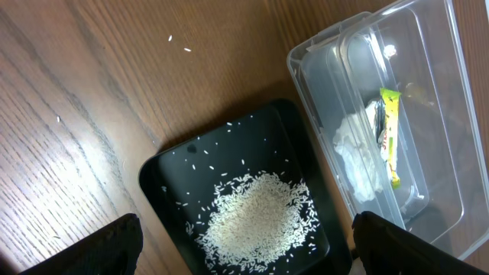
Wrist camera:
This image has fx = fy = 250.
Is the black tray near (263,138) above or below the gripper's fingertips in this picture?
above

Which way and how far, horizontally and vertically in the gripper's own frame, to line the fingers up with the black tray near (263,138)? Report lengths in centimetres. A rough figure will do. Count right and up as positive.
(2, -7)

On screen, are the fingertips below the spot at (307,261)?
no

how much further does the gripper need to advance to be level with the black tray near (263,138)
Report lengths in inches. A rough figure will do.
8

